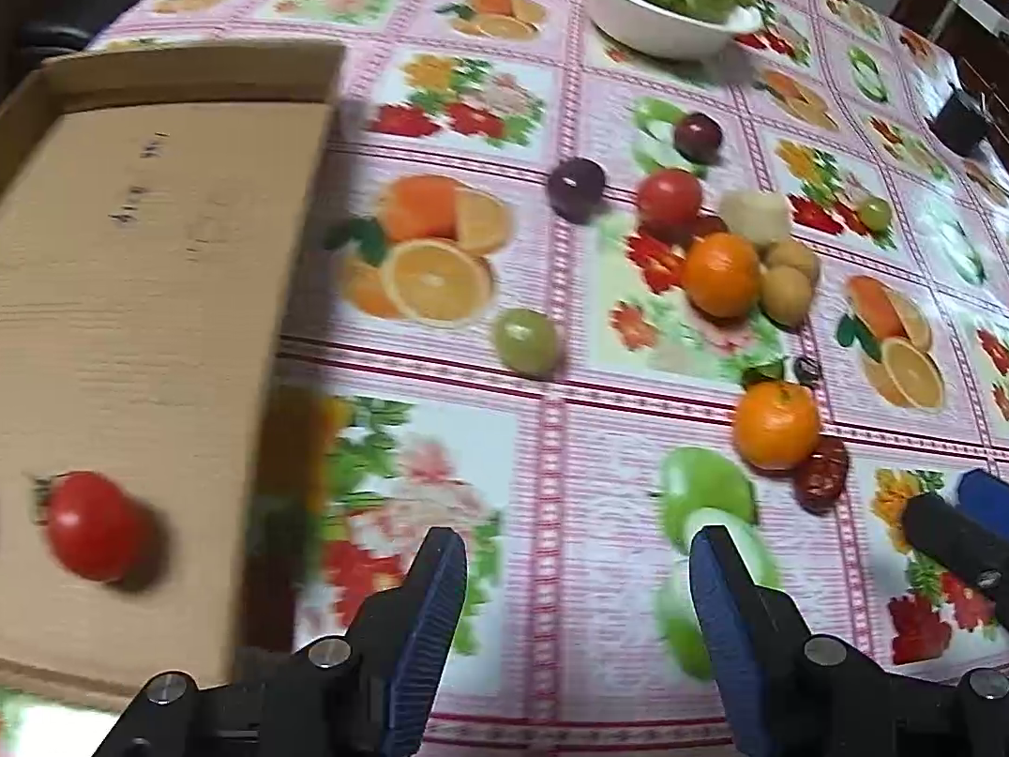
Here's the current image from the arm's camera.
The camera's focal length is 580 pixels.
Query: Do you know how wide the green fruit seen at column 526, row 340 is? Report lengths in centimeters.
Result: I'd put it at 2.5 centimeters.
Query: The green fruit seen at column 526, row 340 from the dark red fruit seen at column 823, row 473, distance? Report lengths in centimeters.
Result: Roughly 12.2 centimeters.
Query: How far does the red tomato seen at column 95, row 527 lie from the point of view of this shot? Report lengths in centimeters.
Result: Approximately 11.5 centimeters.
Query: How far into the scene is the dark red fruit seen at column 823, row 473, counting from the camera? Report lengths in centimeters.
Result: Depth: 20.4 centimeters.
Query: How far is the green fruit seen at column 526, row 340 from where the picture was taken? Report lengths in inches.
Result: About 8.0 inches from the camera.
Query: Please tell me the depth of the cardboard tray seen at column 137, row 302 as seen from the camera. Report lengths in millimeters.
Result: I'd estimate 176 millimeters.
